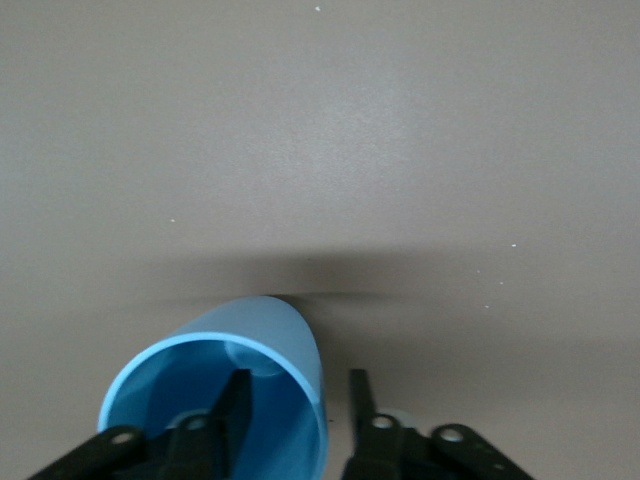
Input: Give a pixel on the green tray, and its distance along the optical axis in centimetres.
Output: not in view
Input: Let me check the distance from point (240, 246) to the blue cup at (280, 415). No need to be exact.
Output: 9cm
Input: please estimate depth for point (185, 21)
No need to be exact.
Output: 20cm
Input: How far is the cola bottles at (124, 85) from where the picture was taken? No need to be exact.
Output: not in the image
